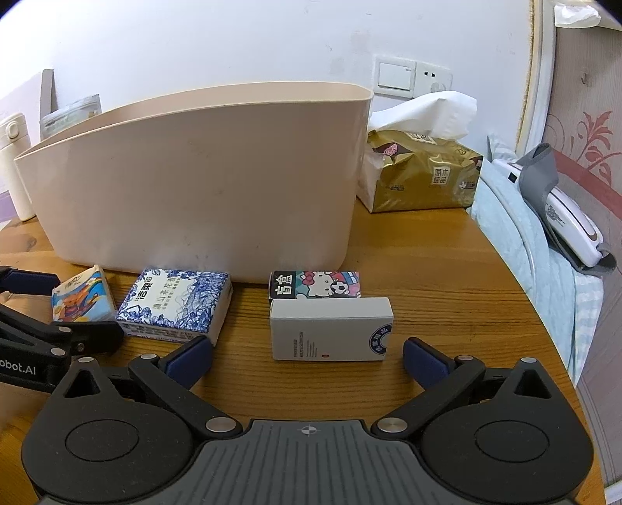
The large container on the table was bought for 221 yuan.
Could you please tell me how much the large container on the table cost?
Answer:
221 yuan.
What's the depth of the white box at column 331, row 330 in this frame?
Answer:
13.7 centimetres
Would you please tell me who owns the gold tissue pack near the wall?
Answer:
Sorry, the photo can't show that.
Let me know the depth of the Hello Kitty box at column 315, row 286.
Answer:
16.0 centimetres
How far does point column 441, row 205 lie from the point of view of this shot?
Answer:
28.0 centimetres
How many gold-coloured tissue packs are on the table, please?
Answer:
Just one.
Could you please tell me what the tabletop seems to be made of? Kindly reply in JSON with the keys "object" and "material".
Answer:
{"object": "tabletop", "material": "wood"}
